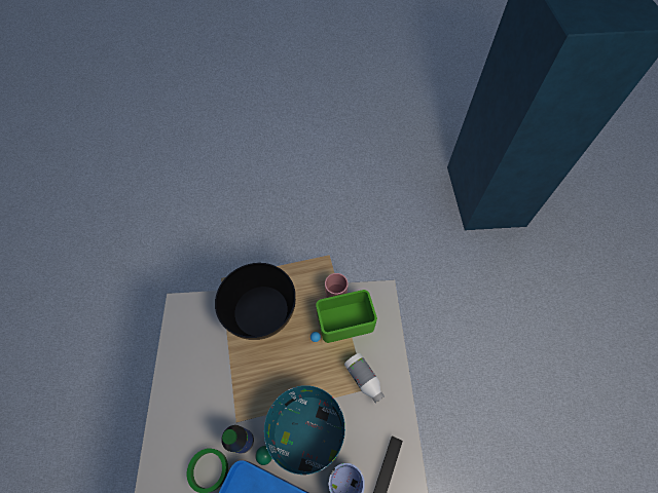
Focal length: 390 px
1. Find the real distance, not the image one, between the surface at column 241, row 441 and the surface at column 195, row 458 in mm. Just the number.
159
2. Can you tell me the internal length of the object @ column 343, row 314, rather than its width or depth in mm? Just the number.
143
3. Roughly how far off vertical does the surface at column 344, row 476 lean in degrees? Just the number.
90
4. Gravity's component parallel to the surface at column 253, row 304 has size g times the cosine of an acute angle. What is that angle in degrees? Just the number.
90
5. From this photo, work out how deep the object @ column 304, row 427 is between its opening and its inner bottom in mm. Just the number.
129
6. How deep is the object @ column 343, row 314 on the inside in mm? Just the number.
76
